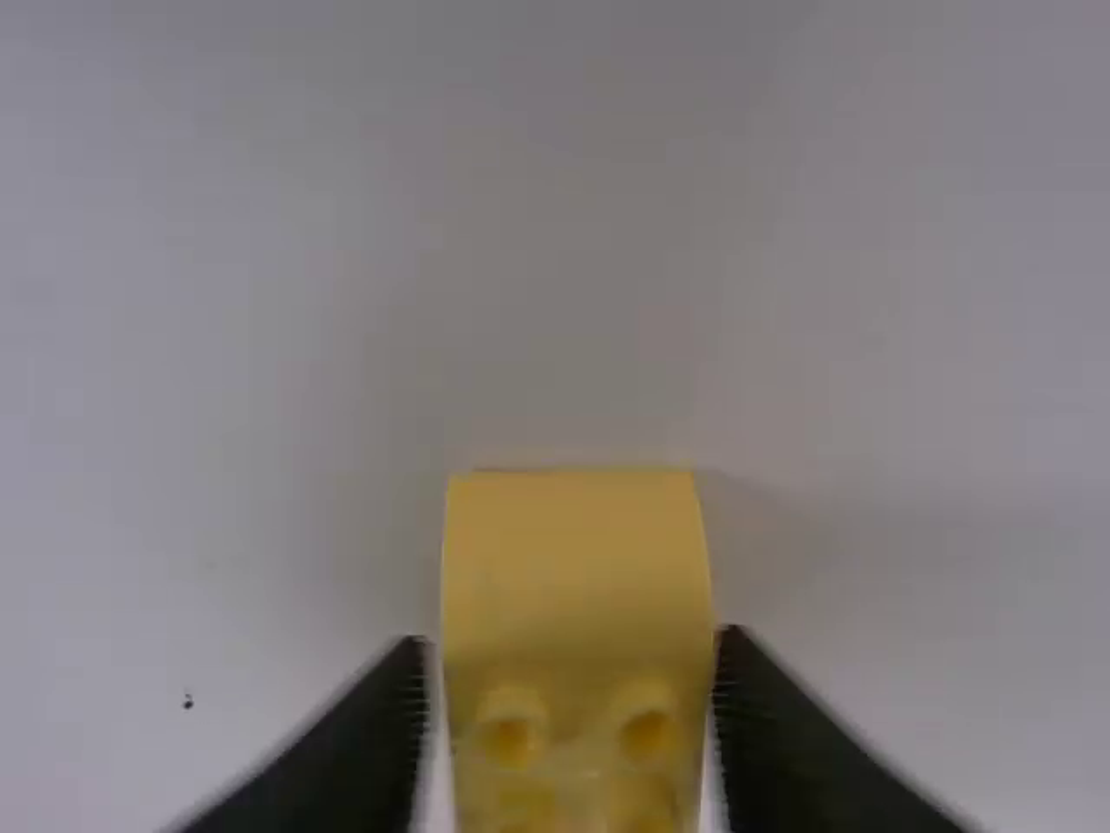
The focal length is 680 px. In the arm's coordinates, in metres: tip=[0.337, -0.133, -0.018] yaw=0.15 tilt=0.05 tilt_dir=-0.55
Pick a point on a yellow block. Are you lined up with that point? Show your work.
Yellow block: at (576, 563)
Spot straight below the gripper: (573, 668)
Gap right in the image ≈ 0.000 m
Gap up in the image ≈ 0.023 m
Image right, in the arm's axes = (cos(yaw), sin(yaw)) = (cos(0.15), sin(0.15)) = (0.989, 0.149)
Image up, in the arm's axes = (-sin(yaw), cos(yaw)) = (-0.149, 0.989)
Move = gap right × image right + gap up × image up = 0.000 × (0.989, 0.149) + 0.023 × (-0.149, 0.989) = (-0.003, 0.023) m
New position = tip + move = (0.337, -0.133) + (-0.003, 0.023) = (0.334, -0.110) m
Distance to move = √((-0.003)² + 0.023²) = 0.023 m
Lined up (within 0.02 m)? 0.023 ≥ 0.02, so no
